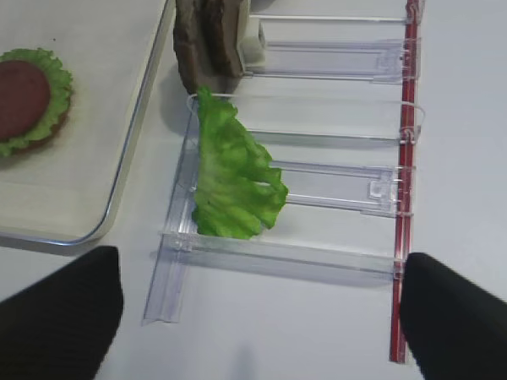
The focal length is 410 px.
If this photo were mirrored horizontally, would the red strip appear to the right or left of the meat patties? Return JSON.
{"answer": "left"}
In the camera's view, should the gripper head right or left to get from the meat patties to the red strip? Return JSON.
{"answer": "right"}
Suppose the picture is drawn on a screen starting at its bottom row. Which shows up first, the red strip or the meat patties? Return JSON.
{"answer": "the red strip"}
